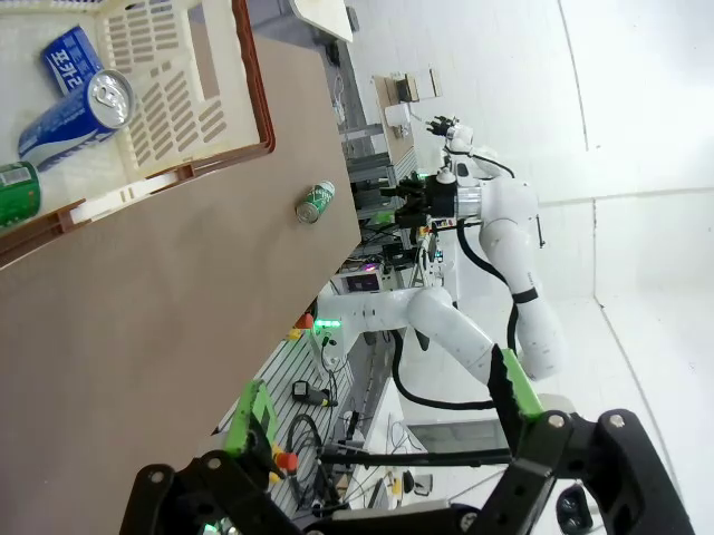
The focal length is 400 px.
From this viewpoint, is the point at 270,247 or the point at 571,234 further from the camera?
the point at 571,234

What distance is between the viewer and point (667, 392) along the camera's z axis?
2840 mm

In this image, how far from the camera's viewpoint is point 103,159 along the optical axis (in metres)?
0.380

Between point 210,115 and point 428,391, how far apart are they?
4151 mm

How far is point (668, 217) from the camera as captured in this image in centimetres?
388.5

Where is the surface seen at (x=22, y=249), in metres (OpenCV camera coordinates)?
(-0.148, -0.011, 0.134)

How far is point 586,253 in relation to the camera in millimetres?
4410

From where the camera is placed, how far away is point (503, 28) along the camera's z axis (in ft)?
11.530

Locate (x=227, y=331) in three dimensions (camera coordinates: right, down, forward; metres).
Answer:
(-0.199, 0.088, 0.589)

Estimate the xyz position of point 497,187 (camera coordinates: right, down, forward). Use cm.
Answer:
(28.8, -17.8, 79.3)

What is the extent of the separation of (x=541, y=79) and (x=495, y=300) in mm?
2445

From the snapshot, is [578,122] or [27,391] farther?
[578,122]

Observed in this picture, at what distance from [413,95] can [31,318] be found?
2.982 metres

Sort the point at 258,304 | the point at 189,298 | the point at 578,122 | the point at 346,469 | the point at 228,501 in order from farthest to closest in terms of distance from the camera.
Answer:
the point at 578,122 → the point at 346,469 → the point at 258,304 → the point at 189,298 → the point at 228,501

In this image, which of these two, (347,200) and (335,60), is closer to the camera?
(347,200)

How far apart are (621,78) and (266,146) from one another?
4.666 meters

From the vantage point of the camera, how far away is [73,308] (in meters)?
0.339

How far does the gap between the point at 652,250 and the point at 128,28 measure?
17.908 feet

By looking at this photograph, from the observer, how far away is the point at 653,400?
9.342ft

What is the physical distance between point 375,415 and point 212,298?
95.2 cm

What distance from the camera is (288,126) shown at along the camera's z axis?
2.775 ft

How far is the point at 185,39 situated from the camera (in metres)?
0.337

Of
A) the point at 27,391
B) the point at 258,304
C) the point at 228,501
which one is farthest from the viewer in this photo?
the point at 258,304
